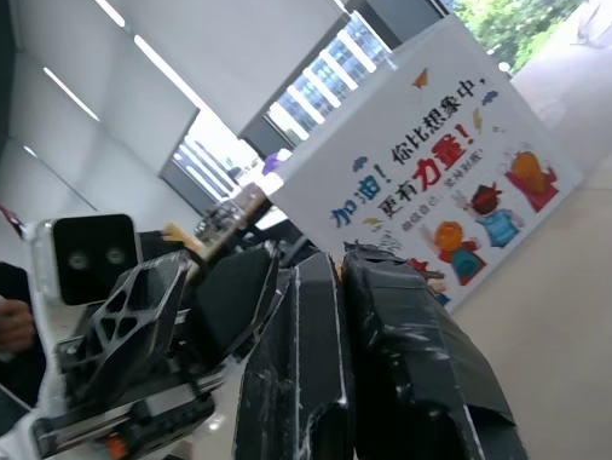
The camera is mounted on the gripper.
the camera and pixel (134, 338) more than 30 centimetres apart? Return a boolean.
false
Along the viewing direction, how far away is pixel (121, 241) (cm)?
around 22.6 centimetres
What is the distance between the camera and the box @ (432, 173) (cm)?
around 29.3 centimetres
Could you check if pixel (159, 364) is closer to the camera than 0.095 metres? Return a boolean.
false
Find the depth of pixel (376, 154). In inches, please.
around 11.5 inches
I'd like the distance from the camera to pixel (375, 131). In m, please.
around 0.291 metres
